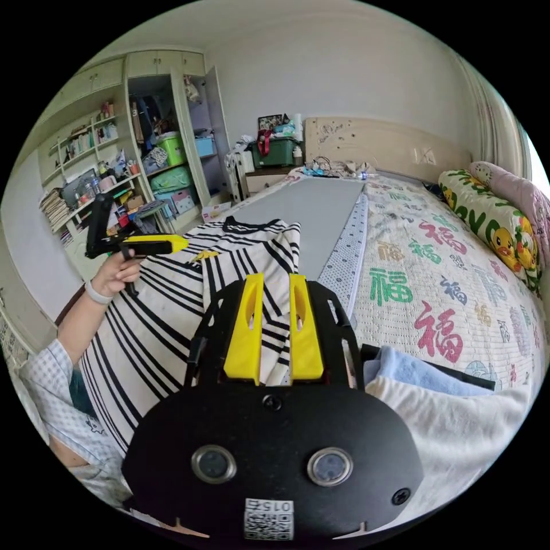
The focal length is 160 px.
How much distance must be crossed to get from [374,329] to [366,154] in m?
1.851

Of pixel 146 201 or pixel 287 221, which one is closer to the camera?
pixel 287 221

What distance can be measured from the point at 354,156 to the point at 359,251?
1.640 meters

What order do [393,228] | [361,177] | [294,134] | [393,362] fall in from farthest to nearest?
[294,134]
[361,177]
[393,228]
[393,362]

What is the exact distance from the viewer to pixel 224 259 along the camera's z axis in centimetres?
37.7

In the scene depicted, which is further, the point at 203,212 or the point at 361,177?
the point at 203,212

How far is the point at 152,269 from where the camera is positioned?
1.295 ft

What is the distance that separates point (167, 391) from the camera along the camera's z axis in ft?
0.535

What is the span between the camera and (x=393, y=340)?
0.197 meters

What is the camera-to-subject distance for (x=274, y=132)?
1.299 m

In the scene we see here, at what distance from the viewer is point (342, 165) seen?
1113 millimetres

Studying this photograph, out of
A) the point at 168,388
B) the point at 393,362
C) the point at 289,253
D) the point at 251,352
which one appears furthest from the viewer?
the point at 289,253

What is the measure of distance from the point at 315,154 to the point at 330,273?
1782 millimetres

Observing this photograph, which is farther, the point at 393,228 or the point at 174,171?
the point at 174,171

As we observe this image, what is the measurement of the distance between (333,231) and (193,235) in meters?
0.473

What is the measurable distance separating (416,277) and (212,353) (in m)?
0.397

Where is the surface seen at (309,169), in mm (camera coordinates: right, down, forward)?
(299, -950, 1223)

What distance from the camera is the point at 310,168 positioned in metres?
1.237

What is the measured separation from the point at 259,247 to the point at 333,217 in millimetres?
282

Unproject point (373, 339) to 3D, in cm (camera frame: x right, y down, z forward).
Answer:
(14.6, 9.2, 20.6)

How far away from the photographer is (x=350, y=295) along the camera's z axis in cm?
26.4

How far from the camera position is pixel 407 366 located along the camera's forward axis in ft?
0.421

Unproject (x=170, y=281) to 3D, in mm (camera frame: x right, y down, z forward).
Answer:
(-254, 9, 341)
